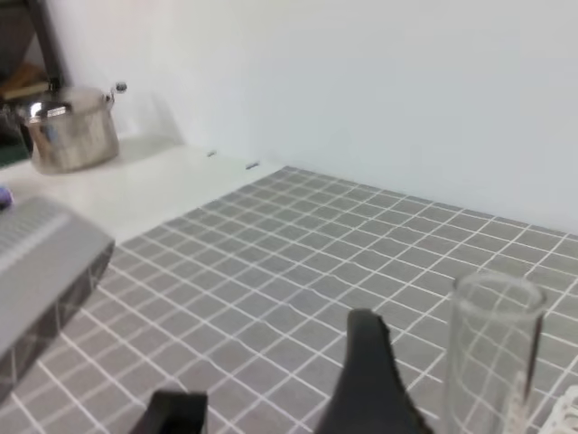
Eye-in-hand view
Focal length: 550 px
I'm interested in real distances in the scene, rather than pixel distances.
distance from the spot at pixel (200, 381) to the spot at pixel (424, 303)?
9.9 in.
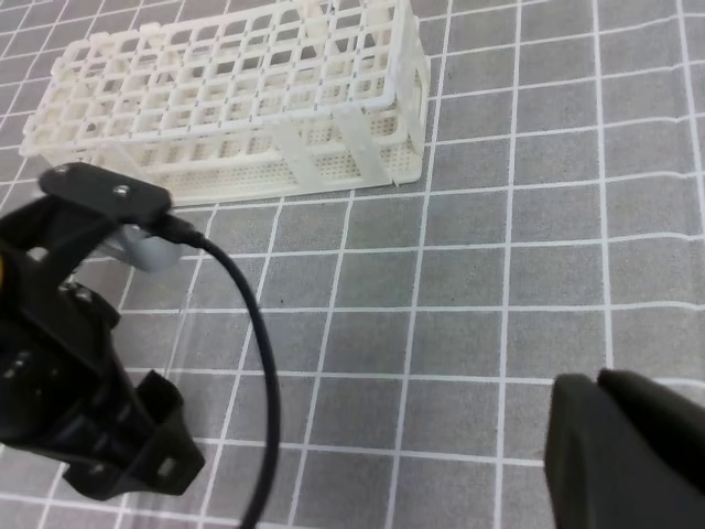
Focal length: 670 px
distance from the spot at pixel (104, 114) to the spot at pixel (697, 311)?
13.8 in.
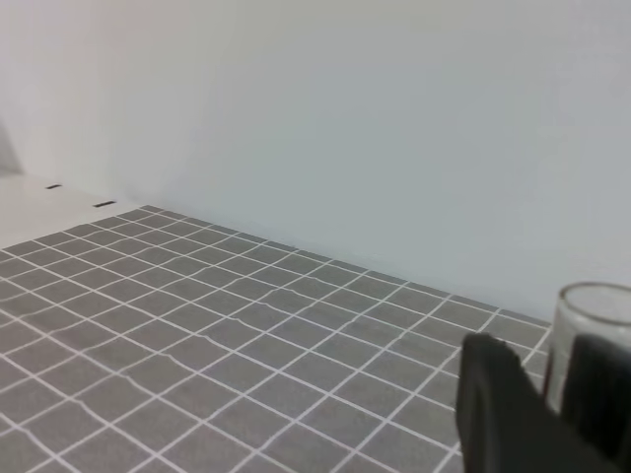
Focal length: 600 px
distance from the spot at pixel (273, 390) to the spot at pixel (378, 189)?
10.1 in.
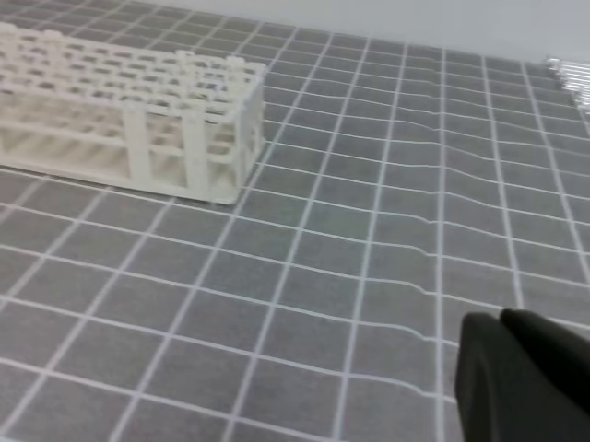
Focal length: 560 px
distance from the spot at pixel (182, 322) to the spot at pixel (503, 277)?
7.9 in.
